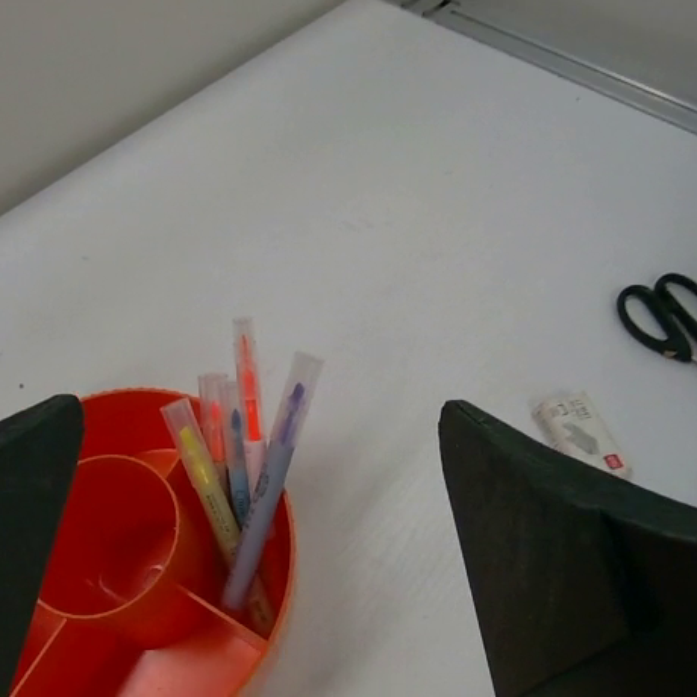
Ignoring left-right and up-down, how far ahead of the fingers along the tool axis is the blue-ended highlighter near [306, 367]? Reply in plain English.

The approach depth from the fingertips to the blue-ended highlighter near [306, 367] is about 0.153 meters.

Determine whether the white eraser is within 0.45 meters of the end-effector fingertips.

Yes.

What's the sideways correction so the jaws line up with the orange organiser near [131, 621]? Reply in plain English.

Seen from the wrist camera, the orange organiser is offset from the fingertips by 0.052 meters to the left.

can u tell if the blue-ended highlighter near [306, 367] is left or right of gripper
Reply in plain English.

For alignment with the blue-ended highlighter near [306, 367], the direction of travel is right.

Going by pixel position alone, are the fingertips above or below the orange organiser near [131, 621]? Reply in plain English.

In the photo, the fingertips are above the orange organiser near [131, 621].

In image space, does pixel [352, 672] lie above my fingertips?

No.

